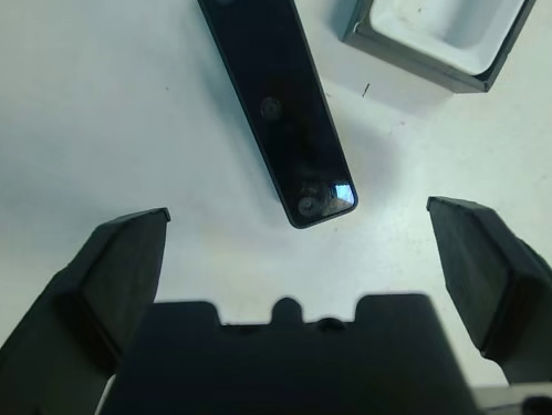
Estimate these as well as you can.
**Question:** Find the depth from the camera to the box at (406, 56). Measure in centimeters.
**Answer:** around 10.6 cm

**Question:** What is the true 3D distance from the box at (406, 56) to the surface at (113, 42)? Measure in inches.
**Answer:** around 4.0 in

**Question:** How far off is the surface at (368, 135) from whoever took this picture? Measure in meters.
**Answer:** around 0.130 m

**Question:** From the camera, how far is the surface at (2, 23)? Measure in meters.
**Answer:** around 0.123 m

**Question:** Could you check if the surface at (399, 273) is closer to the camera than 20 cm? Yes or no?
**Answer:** yes

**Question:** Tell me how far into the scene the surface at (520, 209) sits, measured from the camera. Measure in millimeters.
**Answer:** around 136 mm

